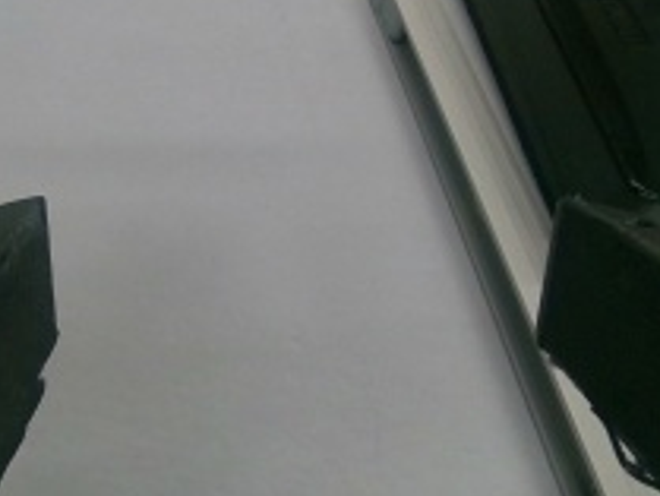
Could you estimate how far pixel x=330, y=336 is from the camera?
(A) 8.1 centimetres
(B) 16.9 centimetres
B
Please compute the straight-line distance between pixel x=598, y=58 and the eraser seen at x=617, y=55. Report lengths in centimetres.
0.5 centimetres
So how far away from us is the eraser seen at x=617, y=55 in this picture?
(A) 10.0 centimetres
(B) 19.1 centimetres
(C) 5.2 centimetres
B
